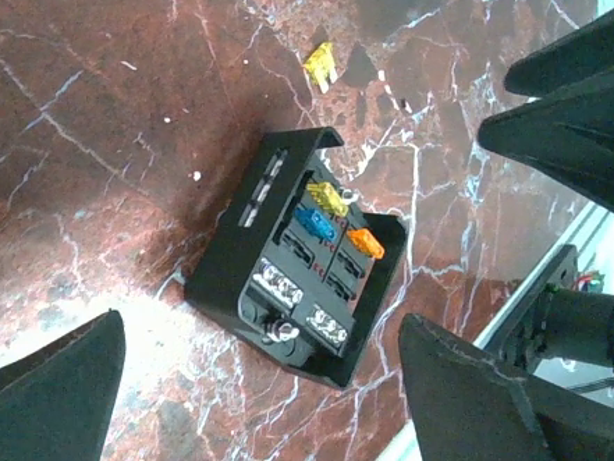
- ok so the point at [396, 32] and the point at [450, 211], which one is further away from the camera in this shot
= point at [450, 211]
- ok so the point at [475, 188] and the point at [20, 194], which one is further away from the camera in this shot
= point at [475, 188]
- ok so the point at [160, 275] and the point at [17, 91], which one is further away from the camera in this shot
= point at [160, 275]
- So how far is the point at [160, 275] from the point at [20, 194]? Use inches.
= 2.4
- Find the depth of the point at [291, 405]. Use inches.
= 10.5
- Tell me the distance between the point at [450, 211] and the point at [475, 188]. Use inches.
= 1.6
